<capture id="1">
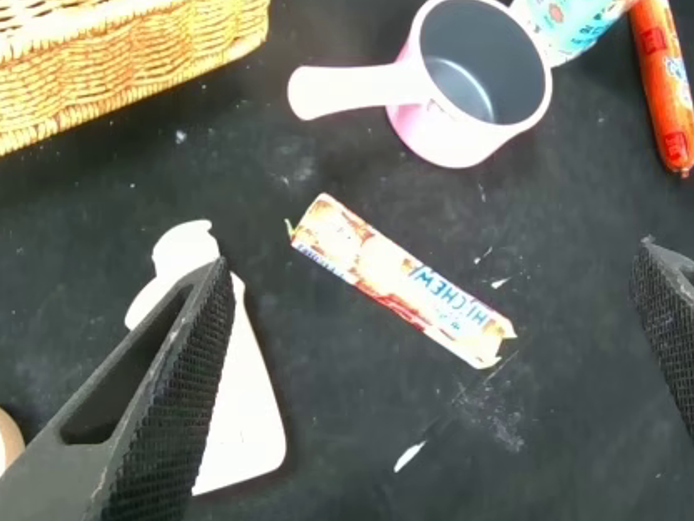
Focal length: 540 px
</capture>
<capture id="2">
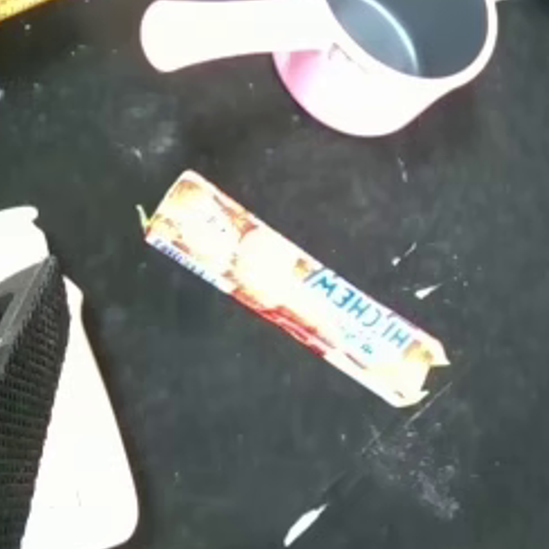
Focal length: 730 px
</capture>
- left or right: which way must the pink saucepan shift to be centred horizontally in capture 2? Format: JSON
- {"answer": "left"}
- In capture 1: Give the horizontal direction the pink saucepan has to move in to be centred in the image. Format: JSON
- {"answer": "left"}
